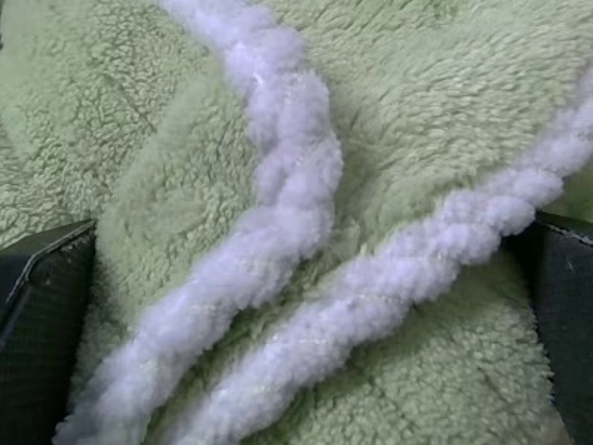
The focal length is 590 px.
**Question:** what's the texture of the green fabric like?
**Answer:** It's fuzzy and nubby, like fleece or sherpa.

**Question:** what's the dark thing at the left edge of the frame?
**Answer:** It looks like one of the gripper's own black fingers.

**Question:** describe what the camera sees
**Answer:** Two lengths of fluffy, twisted whitish-lavender cord lie across a fuzzy light green fabric, with black gripper fingers at the left and right edges.

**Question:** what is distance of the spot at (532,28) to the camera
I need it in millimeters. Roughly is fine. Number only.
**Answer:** 95

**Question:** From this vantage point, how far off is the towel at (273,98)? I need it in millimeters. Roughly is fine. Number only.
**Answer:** 82

